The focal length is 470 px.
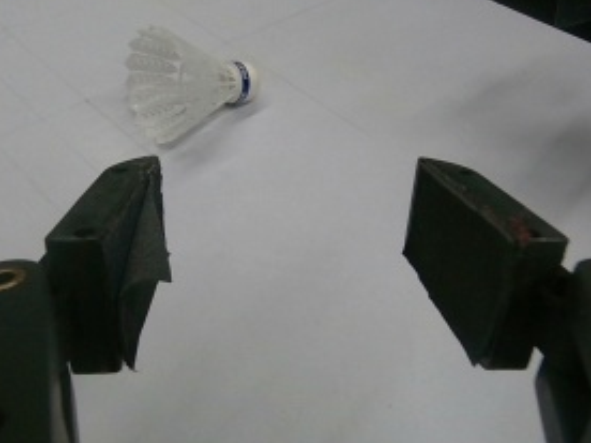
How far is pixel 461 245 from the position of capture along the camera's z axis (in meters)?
0.093

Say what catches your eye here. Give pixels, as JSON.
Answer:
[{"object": "white shuttlecock", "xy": [185, 84]}]

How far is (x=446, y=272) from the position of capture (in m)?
0.099

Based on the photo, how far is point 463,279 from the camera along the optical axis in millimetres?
93

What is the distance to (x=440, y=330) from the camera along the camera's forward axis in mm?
349

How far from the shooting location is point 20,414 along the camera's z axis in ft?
0.170
